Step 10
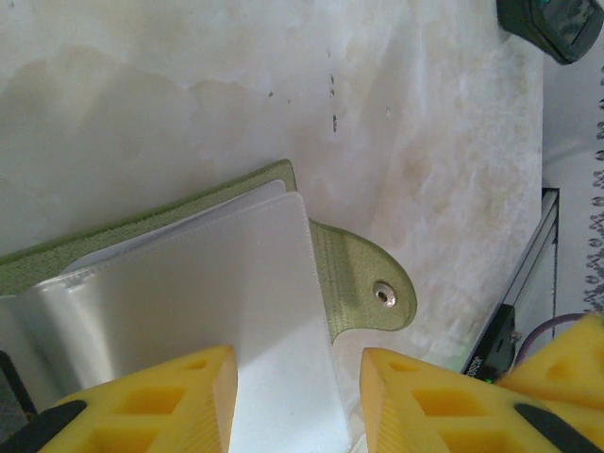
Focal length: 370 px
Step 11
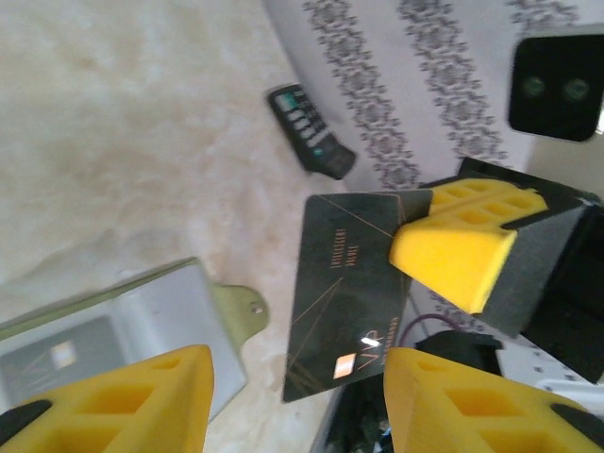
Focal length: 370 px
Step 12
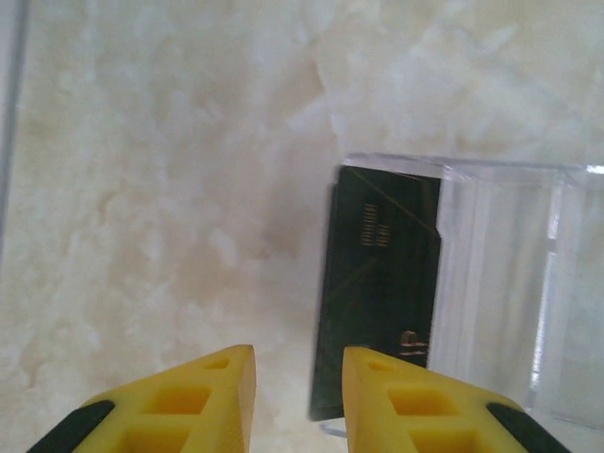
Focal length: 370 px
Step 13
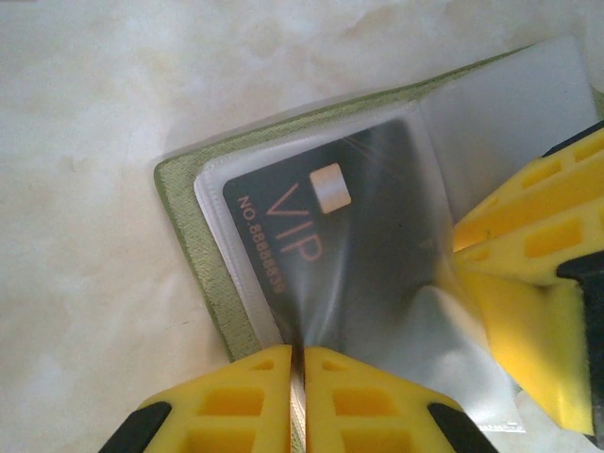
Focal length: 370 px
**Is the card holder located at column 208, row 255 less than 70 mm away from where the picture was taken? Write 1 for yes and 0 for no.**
0

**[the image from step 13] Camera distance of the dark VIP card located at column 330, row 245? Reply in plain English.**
Looks like 95 mm.

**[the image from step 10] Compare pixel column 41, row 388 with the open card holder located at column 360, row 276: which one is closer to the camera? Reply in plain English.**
Pixel column 41, row 388 is closer to the camera.

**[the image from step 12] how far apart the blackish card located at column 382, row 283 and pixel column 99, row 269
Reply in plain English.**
The distance is about 222 mm.

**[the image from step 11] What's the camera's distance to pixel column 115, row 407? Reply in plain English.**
72 mm.

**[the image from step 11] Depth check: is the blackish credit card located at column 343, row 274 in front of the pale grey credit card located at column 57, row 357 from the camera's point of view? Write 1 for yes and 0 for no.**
1

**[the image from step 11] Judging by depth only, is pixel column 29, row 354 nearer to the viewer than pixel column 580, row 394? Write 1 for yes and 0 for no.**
1

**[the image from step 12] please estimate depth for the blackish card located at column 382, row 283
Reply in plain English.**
The blackish card located at column 382, row 283 sits about 130 mm away.

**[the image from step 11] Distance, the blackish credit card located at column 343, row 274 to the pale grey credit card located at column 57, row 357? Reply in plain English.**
Roughly 146 mm in a straight line.

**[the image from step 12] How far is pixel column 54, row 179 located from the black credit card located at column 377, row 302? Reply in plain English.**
Looks like 274 mm.

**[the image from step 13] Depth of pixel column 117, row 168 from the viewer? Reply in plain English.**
Estimated at 89 mm.

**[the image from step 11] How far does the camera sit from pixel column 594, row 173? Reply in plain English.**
Approximately 155 mm.

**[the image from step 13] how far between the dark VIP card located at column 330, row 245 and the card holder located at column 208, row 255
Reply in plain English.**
Straight line: 31 mm.

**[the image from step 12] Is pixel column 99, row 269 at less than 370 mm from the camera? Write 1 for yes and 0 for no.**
1

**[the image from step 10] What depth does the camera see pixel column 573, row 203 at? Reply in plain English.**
Roughly 462 mm from the viewpoint.

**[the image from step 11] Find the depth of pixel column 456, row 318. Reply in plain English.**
Maybe 696 mm.

